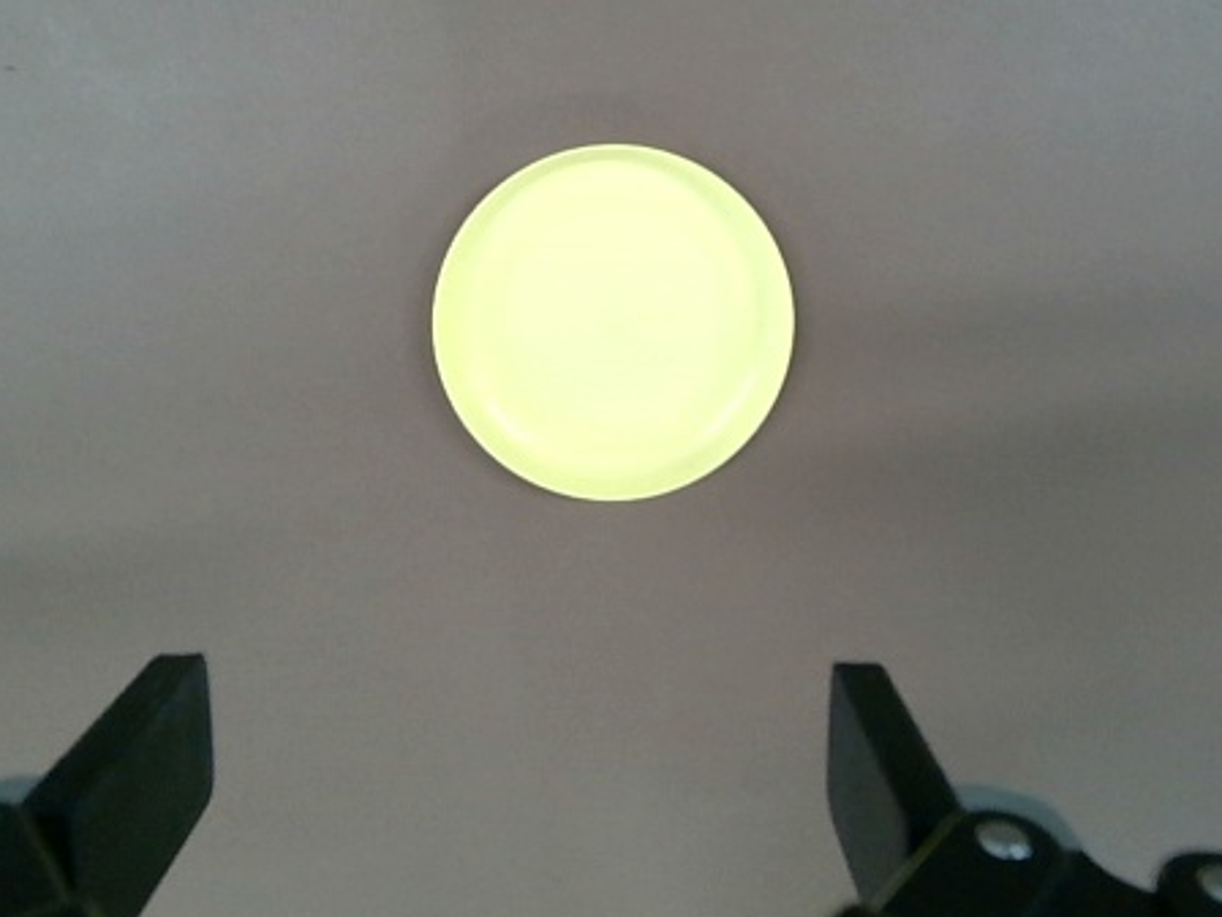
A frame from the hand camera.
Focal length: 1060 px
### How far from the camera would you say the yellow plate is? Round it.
55 cm

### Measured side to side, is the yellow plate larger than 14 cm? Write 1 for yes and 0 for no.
1

